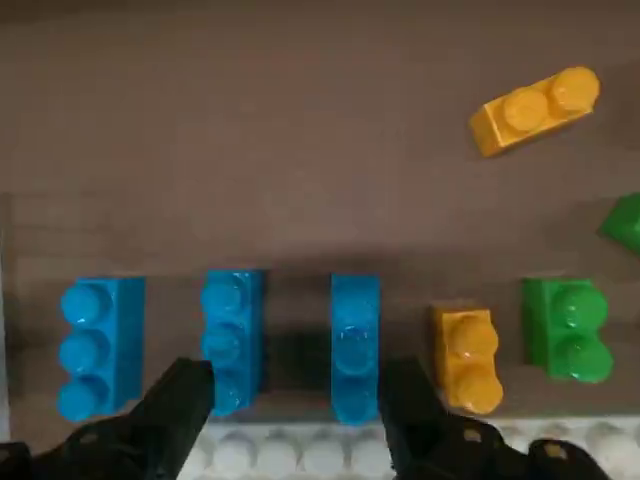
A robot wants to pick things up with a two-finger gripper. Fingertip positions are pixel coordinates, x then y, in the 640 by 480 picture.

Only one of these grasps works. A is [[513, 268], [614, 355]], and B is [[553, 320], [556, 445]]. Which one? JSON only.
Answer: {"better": "A", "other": "finger_hits_object"}

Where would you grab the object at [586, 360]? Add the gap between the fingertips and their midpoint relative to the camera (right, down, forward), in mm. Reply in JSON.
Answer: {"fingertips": [[556, 261], [568, 386]], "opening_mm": 85, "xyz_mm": [162, 54, 260]}

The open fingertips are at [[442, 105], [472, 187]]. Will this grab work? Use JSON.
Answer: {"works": false, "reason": "misses"}

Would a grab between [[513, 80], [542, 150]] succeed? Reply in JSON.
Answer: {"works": true}

